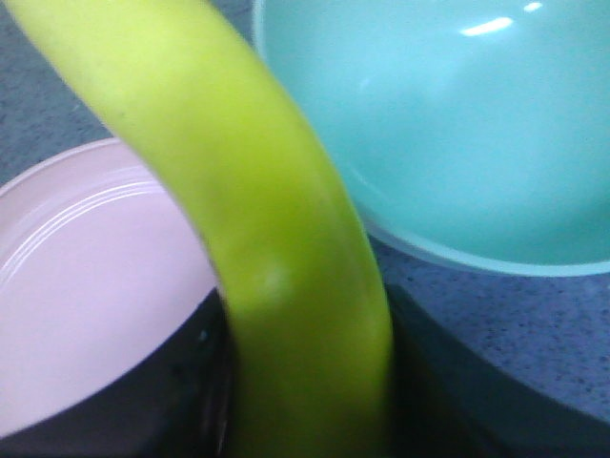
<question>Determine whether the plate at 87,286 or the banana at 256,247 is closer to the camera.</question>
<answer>the banana</answer>
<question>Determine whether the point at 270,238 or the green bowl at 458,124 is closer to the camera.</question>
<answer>the point at 270,238</answer>
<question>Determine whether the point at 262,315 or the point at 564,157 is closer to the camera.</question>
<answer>the point at 262,315</answer>
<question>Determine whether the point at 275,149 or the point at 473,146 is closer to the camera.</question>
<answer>the point at 275,149</answer>
